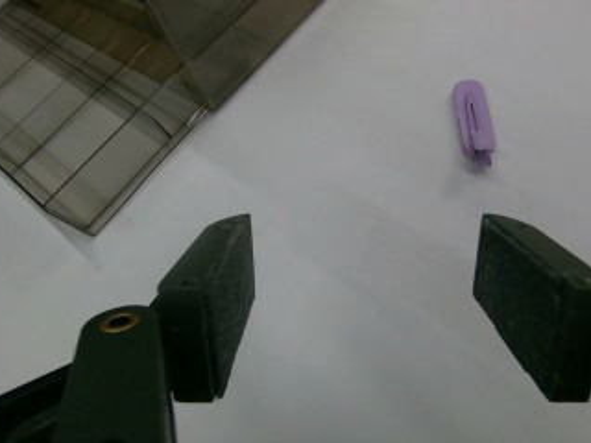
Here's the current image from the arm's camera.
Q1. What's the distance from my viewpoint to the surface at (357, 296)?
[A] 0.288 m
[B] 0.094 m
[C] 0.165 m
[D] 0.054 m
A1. C

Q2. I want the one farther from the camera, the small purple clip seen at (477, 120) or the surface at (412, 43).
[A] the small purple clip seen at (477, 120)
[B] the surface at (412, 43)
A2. B

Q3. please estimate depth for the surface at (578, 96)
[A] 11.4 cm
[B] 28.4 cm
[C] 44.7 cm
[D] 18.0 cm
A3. D

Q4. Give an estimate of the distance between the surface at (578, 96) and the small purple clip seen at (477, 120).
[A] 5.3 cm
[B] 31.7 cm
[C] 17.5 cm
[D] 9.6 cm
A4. A

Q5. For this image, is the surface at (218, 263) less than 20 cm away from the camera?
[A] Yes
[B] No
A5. A

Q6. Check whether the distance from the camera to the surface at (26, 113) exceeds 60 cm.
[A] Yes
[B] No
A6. B

